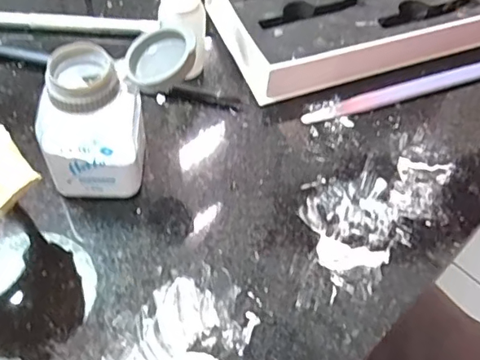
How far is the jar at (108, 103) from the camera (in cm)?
23.0
